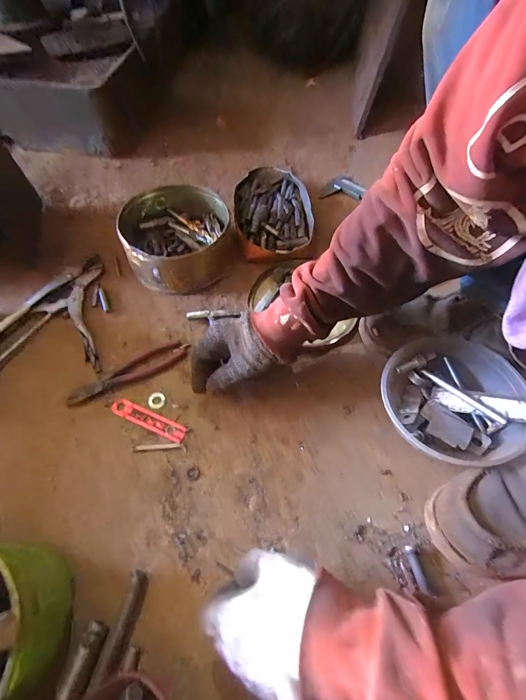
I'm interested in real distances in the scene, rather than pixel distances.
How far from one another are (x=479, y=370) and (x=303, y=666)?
1.246ft

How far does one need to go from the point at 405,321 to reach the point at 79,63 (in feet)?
3.014

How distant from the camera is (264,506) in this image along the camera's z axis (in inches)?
16.43

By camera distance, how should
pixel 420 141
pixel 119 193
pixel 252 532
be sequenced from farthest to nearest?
1. pixel 119 193
2. pixel 252 532
3. pixel 420 141

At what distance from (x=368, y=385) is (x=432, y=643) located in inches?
12.25

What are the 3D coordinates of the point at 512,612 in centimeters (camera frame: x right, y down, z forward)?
(18.0, 19.0, 24.5)

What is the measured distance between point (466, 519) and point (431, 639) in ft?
0.499

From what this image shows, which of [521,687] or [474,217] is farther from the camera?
[474,217]

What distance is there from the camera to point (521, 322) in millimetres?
209

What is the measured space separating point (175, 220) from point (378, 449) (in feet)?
1.722

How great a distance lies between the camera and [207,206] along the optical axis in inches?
26.14

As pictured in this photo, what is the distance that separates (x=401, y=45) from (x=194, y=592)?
103.0 centimetres

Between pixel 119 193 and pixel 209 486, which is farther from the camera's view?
pixel 119 193

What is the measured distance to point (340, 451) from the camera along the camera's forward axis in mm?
456

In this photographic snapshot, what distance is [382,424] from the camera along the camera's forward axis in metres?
0.469

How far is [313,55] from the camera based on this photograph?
3.504 feet

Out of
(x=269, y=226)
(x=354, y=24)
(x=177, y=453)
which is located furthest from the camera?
(x=354, y=24)

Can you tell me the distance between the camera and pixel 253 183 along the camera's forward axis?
71.9cm

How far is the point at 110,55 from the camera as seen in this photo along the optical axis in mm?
781

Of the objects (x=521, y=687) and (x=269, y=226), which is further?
(x=269, y=226)

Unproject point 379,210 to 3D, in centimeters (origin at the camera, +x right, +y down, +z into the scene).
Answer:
(11.4, -13.7, 33.3)

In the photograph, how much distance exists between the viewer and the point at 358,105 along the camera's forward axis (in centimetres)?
82.9

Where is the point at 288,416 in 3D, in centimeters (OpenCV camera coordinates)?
(3.5, 9.3, 47.9)
